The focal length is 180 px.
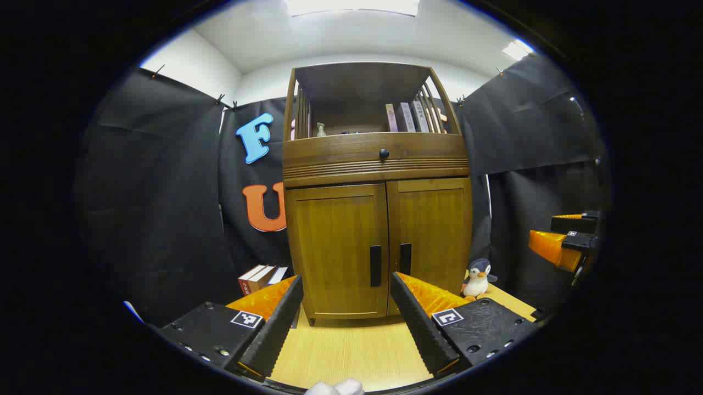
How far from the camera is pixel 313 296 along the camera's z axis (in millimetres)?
467

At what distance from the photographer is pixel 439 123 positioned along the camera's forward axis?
1.876 feet

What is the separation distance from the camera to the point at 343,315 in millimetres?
474

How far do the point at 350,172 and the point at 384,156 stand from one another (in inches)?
4.15

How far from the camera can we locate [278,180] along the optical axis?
35.50 inches

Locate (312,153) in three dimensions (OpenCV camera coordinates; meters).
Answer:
(-0.101, -0.143, 0.460)

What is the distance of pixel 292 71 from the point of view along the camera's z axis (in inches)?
18.39

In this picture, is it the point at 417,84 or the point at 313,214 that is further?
the point at 417,84

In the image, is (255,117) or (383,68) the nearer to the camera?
(383,68)

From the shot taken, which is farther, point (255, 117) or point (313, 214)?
point (255, 117)

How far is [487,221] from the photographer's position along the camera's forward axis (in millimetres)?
957

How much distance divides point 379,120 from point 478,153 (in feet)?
2.494

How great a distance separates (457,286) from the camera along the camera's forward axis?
0.453m

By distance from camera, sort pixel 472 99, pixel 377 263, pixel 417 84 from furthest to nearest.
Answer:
pixel 472 99 → pixel 417 84 → pixel 377 263

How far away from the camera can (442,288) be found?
46.4 cm

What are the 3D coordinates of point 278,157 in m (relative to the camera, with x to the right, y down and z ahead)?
(-0.399, -0.268, 0.903)

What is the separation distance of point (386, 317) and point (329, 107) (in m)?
1.155

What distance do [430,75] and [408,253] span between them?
2.545 ft

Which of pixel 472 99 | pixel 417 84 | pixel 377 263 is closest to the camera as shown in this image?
pixel 377 263

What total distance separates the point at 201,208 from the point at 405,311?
1.003 m

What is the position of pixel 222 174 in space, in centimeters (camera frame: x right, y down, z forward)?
(-75.6, -16.6, 84.3)

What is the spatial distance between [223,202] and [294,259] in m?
0.728

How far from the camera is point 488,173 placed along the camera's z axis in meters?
0.875
